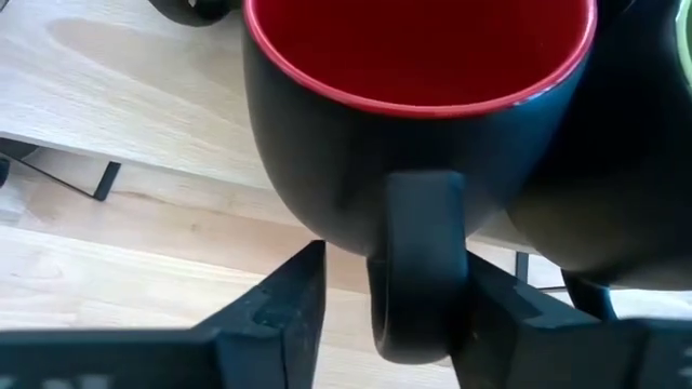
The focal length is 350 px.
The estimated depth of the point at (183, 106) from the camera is 7.6in.
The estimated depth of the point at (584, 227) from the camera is 4.9in.
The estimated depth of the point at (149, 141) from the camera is 7.4in.
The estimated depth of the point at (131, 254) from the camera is 12.2in.
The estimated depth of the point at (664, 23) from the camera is 3.5in.
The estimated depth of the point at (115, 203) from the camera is 12.7in.
